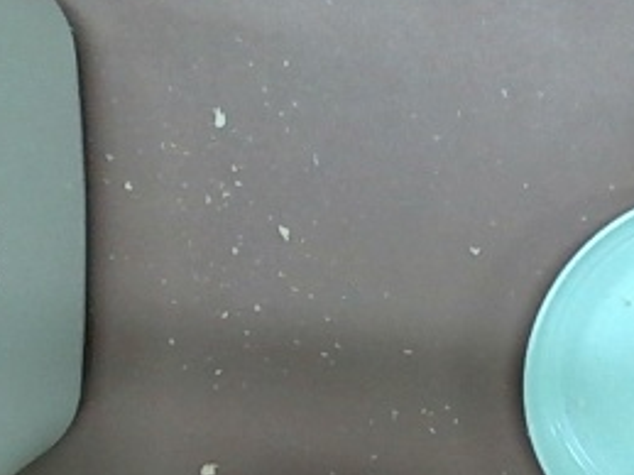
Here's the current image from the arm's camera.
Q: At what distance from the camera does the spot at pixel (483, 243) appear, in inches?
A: 19.1 inches
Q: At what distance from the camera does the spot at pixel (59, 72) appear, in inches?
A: 18.1 inches
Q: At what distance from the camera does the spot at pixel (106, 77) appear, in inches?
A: 19.6 inches
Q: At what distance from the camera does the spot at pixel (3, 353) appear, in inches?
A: 15.5 inches
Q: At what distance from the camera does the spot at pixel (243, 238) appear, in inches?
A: 19.6 inches
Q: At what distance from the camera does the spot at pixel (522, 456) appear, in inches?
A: 19.3 inches
